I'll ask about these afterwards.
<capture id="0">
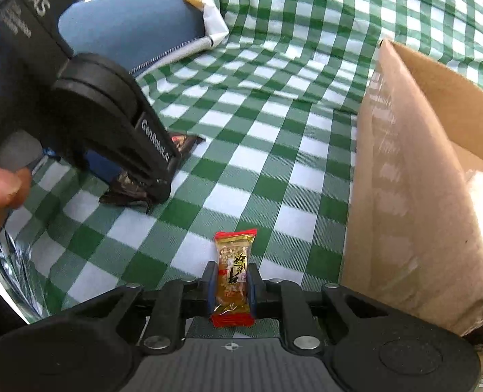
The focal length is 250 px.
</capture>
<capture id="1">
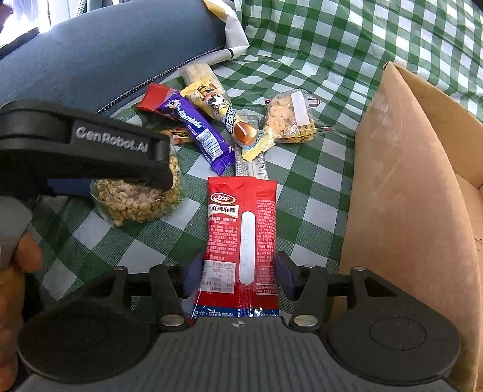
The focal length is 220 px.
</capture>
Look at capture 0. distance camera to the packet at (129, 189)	196 mm
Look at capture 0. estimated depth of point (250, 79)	386 mm
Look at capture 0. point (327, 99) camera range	362 mm
